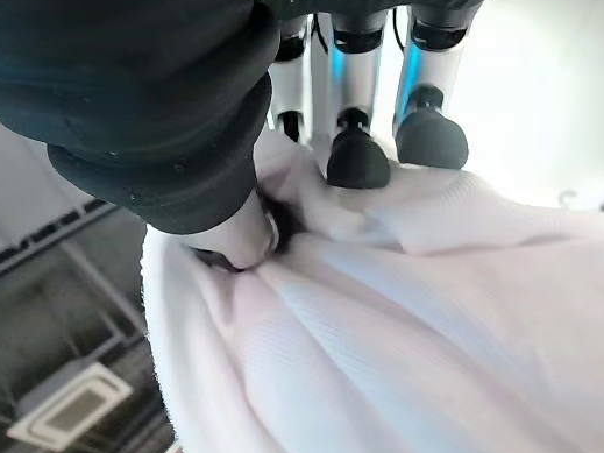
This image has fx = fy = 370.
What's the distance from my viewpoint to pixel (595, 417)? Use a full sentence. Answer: Seen from the camera, pixel (595, 417) lies at a depth of 8.7 cm.
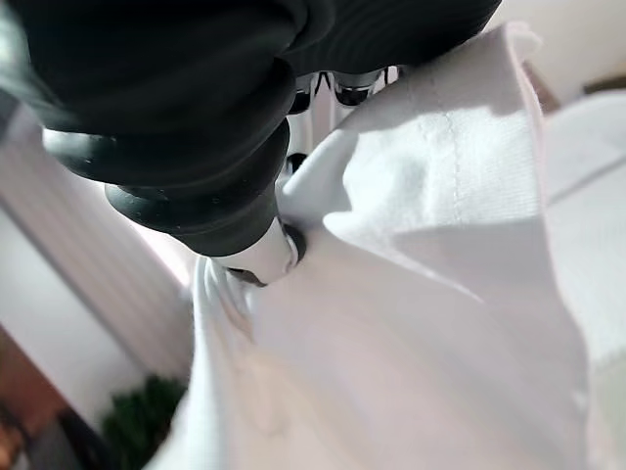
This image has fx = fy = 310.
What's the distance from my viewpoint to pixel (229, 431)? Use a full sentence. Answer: Seen from the camera, pixel (229, 431) lies at a depth of 9.2 cm.
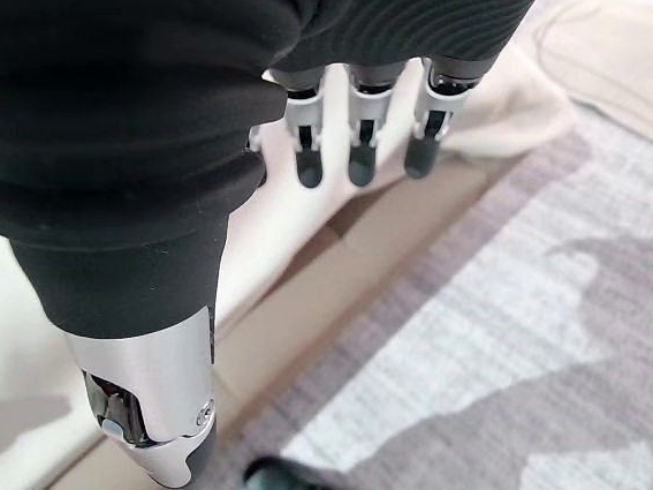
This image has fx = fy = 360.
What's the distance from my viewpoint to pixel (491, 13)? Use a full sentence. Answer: Seen from the camera, pixel (491, 13) lies at a depth of 9.6 cm.
